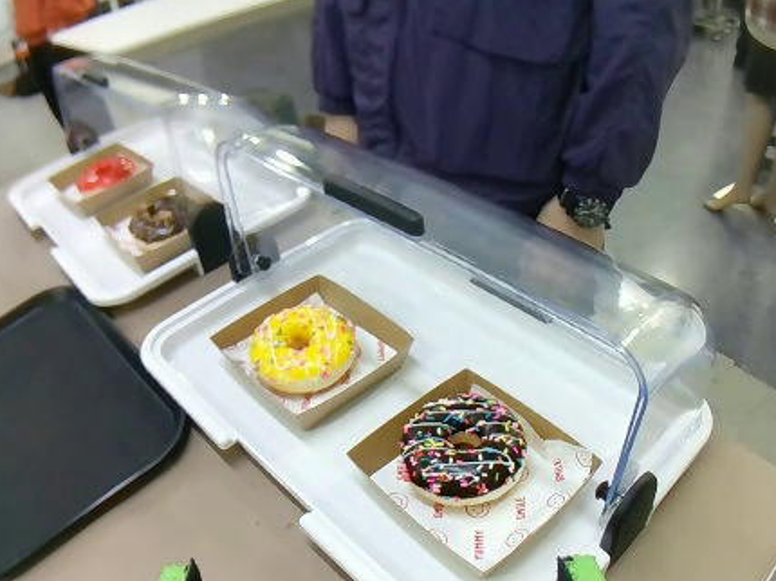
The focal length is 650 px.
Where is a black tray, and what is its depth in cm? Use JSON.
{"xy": [42, 419], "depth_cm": 55.8}
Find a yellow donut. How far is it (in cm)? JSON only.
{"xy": [302, 350], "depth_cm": 56.0}
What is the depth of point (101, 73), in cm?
75.7
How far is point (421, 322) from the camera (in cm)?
62.5
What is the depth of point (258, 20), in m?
1.824
